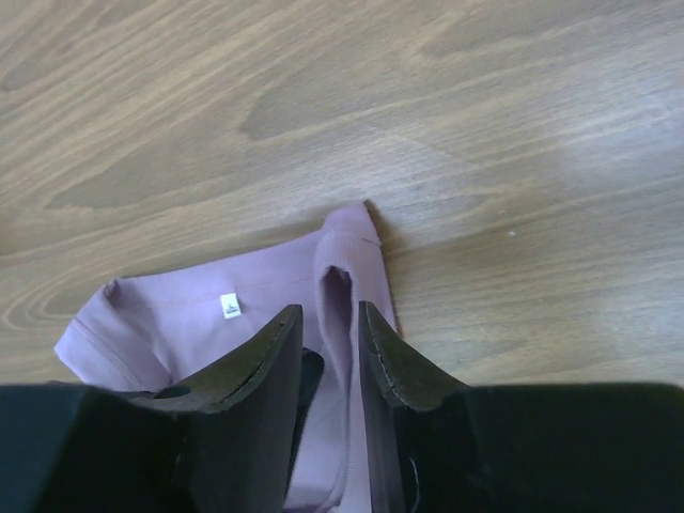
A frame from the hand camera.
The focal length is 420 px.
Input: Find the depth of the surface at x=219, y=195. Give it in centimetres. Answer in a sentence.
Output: I'd say 25.4 cm.
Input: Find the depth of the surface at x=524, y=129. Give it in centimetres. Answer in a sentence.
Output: I'd say 18.4 cm.
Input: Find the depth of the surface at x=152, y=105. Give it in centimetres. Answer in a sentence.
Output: I'd say 26.0 cm.
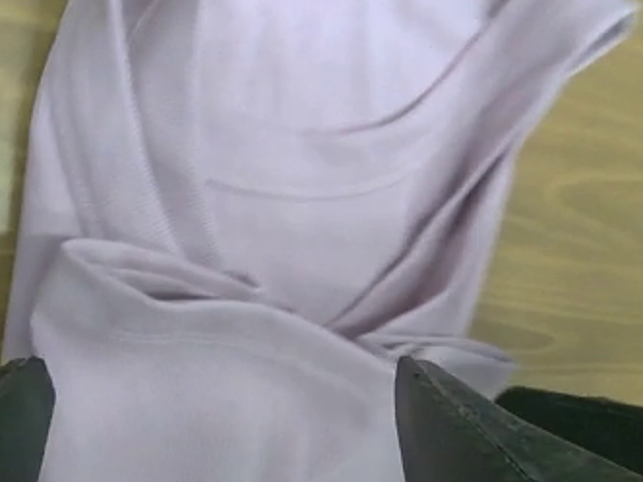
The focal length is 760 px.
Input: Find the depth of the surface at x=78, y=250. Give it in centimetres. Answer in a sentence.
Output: I'd say 22.1 cm.
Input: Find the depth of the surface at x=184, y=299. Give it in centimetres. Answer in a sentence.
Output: I'd say 24.7 cm.
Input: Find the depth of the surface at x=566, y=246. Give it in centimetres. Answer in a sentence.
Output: I'd say 38.8 cm.
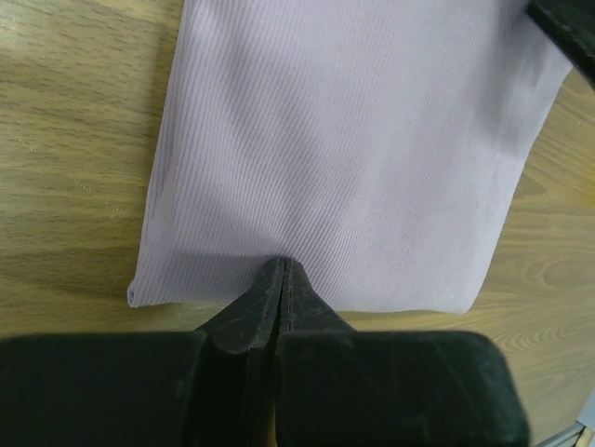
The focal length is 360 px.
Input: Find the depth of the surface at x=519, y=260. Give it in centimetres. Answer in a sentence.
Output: I'd say 28.5 cm.
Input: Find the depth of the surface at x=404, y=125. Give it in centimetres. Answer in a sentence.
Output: I'd say 16.8 cm.
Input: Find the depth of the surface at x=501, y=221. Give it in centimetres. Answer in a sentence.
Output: I'd say 23.5 cm.
